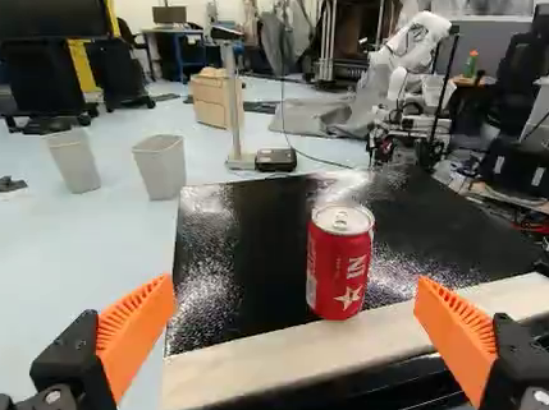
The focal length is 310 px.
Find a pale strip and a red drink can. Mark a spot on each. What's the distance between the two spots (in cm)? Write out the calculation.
Pale strip: at (364, 344), depth ≈ 27.5 cm
Red drink can: at (342, 262), depth ≈ 25.9 cm
Gap across the image ≈ 7.9 cm
Depth gap = 27.5 − 25.9 = 1.6 cm
Distance = √(gap across the image² + depth gap²) = √(7.9² + 1.6²) = 8.1 cm
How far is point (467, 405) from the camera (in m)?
0.266
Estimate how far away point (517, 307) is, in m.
0.311
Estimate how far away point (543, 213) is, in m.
1.447
